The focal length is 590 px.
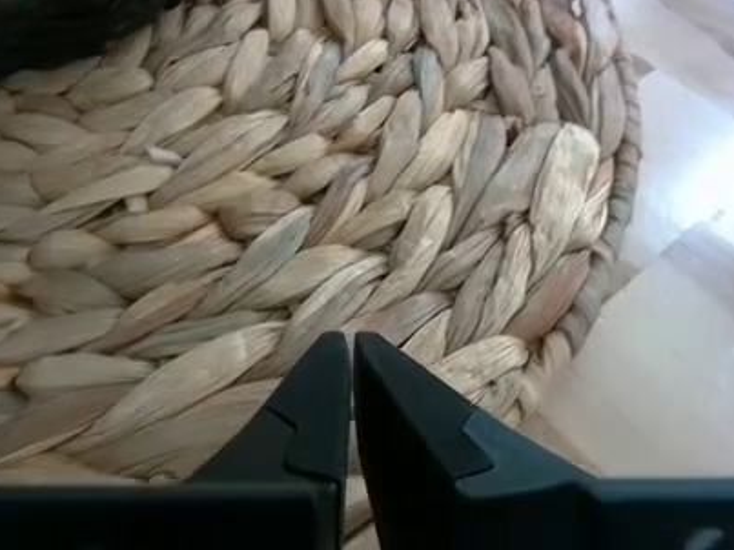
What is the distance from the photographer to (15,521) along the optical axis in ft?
0.107

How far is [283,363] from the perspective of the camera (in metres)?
0.122

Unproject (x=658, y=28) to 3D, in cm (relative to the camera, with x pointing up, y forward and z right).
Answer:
(8.3, 20.8, 9.8)

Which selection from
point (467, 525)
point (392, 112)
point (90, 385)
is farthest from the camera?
point (392, 112)

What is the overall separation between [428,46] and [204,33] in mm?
65

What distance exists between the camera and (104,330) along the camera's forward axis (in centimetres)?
12.0

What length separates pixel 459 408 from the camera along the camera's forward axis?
7.7 centimetres

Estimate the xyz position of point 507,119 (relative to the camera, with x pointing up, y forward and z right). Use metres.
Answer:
(0.042, 0.163, 0.037)

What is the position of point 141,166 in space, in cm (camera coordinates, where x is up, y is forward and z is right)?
(2.6, 13.9, -5.5)

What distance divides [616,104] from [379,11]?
0.073 metres

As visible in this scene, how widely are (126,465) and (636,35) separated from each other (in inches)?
7.99

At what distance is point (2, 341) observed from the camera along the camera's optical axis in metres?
0.115

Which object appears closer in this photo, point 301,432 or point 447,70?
point 301,432

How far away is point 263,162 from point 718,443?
0.401ft

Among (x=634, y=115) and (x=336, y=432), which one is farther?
(x=634, y=115)

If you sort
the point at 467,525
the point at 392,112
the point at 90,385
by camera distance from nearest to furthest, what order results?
the point at 467,525
the point at 90,385
the point at 392,112

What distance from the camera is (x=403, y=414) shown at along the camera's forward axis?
0.074 meters

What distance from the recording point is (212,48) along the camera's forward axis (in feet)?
0.536

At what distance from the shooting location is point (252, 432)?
0.222 ft

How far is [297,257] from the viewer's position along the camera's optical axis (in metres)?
0.137

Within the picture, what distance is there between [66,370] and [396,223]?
0.262ft
